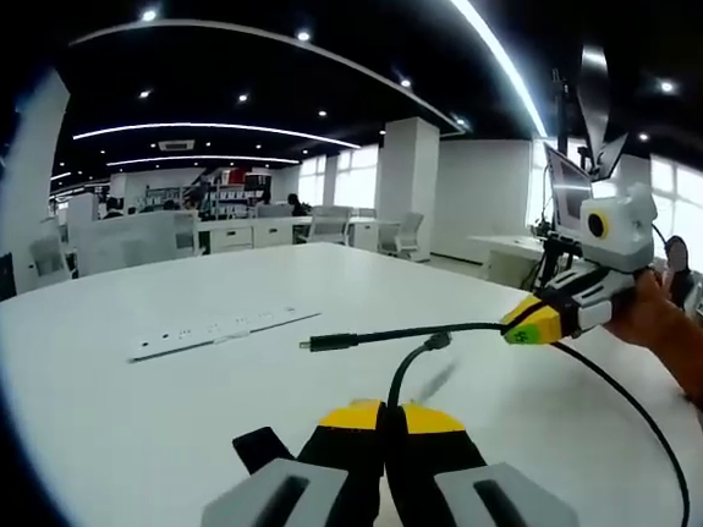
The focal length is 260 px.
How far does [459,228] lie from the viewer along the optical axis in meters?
4.615

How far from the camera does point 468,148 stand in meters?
4.316

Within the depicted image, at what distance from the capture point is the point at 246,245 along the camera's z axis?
210.5 centimetres

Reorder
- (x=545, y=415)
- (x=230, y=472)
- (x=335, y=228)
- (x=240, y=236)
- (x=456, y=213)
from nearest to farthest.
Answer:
(x=230, y=472), (x=545, y=415), (x=240, y=236), (x=335, y=228), (x=456, y=213)

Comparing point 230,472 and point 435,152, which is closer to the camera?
point 230,472

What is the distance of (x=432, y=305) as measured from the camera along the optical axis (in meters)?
0.421

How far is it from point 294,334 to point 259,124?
5.340 m

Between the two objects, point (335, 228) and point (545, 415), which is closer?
point (545, 415)

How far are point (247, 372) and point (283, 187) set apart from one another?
20.513 feet

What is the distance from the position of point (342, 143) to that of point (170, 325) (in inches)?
232.45

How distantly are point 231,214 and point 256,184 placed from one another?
0.923 meters

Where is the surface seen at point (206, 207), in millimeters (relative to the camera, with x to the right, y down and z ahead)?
(-3152, -1222, 4833)

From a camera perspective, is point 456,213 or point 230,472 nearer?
point 230,472

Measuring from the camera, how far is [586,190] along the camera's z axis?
0.533 metres

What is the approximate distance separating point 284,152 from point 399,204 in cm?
362.4

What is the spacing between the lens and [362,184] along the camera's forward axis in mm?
5643

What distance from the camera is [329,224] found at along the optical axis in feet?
8.328

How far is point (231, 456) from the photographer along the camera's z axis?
12.6 centimetres

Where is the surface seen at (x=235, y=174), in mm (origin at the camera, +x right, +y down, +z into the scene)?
(-2874, -2171, 5594)

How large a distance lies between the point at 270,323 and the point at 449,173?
5163 millimetres

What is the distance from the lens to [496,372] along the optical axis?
22.6cm

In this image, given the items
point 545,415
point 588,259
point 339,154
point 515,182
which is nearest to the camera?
point 545,415

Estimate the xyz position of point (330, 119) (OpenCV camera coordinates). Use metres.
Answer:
(-0.472, -2.755, 4.399)
